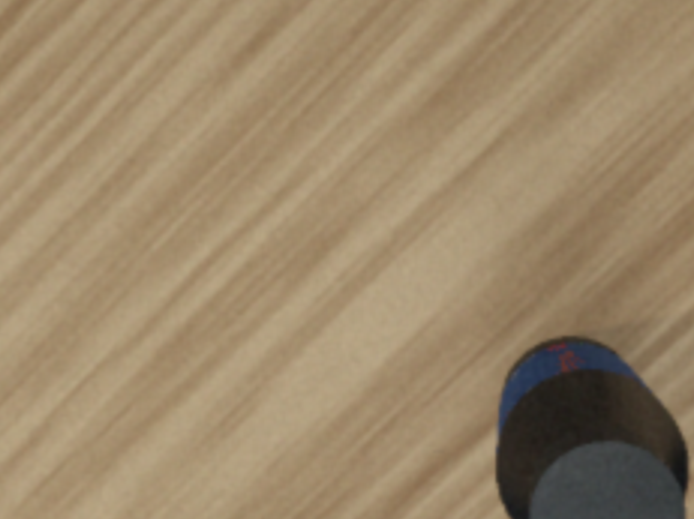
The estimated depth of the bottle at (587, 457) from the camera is 14.4 cm.
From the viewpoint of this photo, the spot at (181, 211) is 26.0 cm away.
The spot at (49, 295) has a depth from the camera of 27.0 cm.
